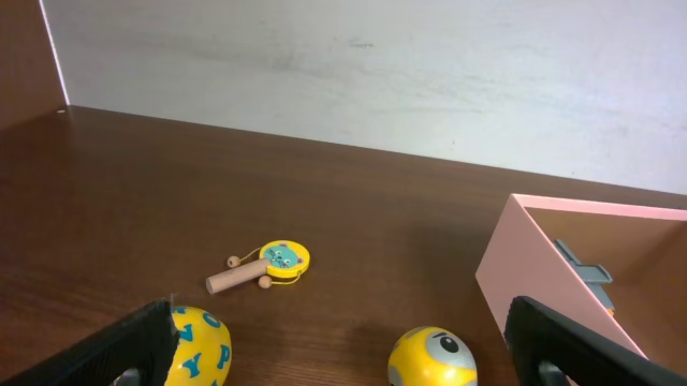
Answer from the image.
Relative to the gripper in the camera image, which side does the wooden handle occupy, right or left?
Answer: left
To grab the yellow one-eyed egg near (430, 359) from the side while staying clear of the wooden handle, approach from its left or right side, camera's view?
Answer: right
